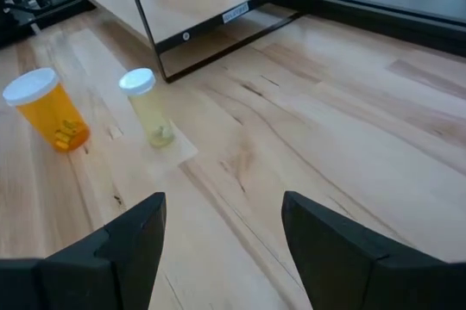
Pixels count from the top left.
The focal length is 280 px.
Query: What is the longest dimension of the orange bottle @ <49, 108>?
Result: About 7.6 cm.
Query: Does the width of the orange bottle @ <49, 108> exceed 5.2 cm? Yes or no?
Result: No.
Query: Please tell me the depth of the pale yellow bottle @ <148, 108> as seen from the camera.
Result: About 21.5 cm.
